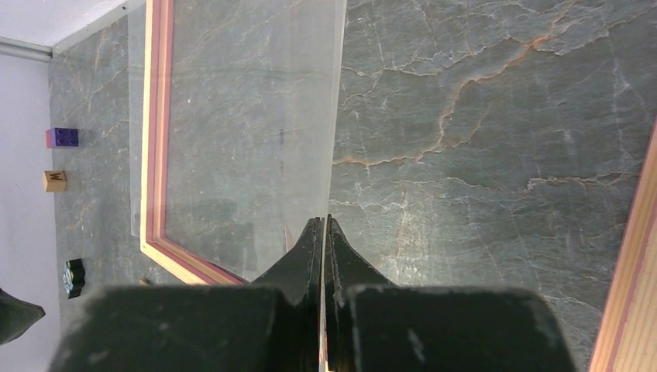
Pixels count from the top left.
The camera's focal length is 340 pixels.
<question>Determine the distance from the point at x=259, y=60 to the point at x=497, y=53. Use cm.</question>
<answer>It comes to 18.4 centimetres.</answer>
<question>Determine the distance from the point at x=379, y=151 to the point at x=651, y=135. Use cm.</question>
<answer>It comes to 12.5 centimetres.</answer>
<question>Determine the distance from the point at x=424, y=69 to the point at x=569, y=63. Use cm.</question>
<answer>It comes to 6.9 centimetres.</answer>
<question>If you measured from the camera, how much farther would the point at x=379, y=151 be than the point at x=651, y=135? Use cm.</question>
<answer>I'd say 7.7 centimetres.</answer>
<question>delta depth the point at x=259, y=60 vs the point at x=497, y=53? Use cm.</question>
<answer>11.1 centimetres.</answer>
